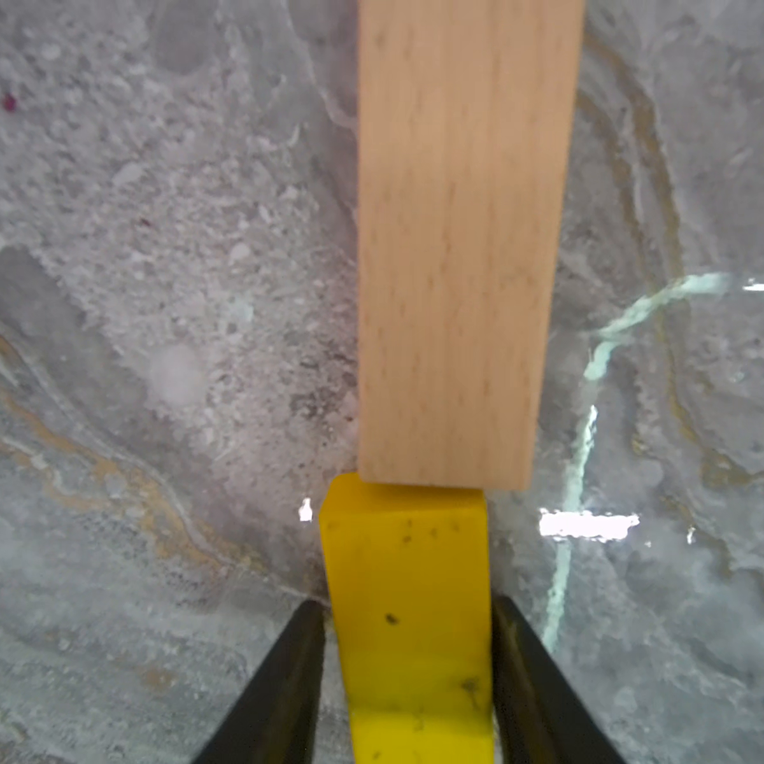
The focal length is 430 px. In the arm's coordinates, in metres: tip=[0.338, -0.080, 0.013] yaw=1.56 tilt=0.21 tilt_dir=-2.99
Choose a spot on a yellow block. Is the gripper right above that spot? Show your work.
Yellow block: pixel (409, 594)
Spot straight below the gripper: (407, 617)
Gap right in the image ≈ 0.001 m
Gap up in the image ≈ 0.016 m
Image right, in the arm's axes = (cos(yaw), sin(yaw)) = (cos(1.56), sin(1.56)) = (0.011, 1.000)
Image up, in the arm's axes = (-sin(yaw), cos(yaw)) = (-1.000, 0.011)
Move = gap right * image right + gap up * image up = 0.001 * (0.011, 1.000) + 0.016 * (-1.000, 0.011) = (-0.016, 0.001) m
New position = tip + move = (0.338, -0.080) + (-0.016, 0.001) = (0.322, -0.079) m
Distance to move = sqrt((-0.016)^2 + 0.001^2) = 0.016 m
Lined up (within 0.02 m)? 0.016 < 0.02, so yes
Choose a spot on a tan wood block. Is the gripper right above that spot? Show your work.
Tan wood block: pixel (454, 232)
Spot straight below the gripper: (407, 617)
Gap right in the image ≈ 0.007 m
Gap up in the image ≈ 0.075 m
Image right, in the arm's axes = (cos(yaw), sin(yaw)) = (cos(1.56), sin(1.56)) = (0.011, 1.000)
Image up, in the arm's axes = (-sin(yaw), cos(yaw)) = (-1.000, 0.011)
Move = gap right * image right + gap up * image up = 0.007 * (0.011, 1.000) + 0.075 * (-1.000, 0.011) = (-0.075, 0.008) m
New position = tip + move = (0.338, -0.080) + (-0.075, 0.008) = (0.263, -0.072) m
Distance to move = sqrt((-0.075)^2 + 0.008^2) = 0.075 m
Lined up (within 0.02 m)? 0.075 >= 0.02, so no
